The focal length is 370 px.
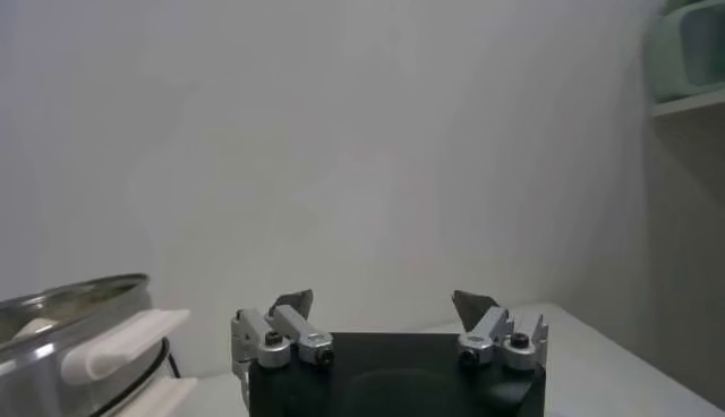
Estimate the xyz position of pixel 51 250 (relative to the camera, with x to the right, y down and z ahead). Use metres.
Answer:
(-0.508, 0.066, 0.592)

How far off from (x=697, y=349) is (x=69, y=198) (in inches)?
41.99

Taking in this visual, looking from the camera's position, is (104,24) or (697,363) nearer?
(104,24)

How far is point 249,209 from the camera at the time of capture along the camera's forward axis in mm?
588

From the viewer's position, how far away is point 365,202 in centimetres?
58.9

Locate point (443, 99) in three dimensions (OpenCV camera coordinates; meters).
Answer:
(0.119, -0.173, 0.577)

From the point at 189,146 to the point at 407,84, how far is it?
35.3cm

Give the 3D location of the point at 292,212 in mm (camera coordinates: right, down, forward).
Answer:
(-117, 4, 589)

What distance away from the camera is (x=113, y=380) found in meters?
0.264

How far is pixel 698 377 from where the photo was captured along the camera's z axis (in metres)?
0.631

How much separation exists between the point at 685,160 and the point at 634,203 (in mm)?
105

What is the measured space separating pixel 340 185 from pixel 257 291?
21.8cm

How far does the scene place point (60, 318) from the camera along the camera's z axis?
1.344 ft

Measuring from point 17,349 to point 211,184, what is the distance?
38.8 cm

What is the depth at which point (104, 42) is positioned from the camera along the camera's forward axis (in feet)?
1.849

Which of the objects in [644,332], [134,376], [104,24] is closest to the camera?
[134,376]

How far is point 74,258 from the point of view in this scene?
1.947 ft

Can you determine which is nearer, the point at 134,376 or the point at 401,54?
the point at 134,376

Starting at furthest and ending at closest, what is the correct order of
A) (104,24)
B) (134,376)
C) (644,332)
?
(644,332) → (104,24) → (134,376)

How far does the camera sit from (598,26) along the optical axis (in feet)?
1.876

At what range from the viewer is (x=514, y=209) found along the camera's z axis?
0.596m

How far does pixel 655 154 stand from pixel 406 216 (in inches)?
16.32
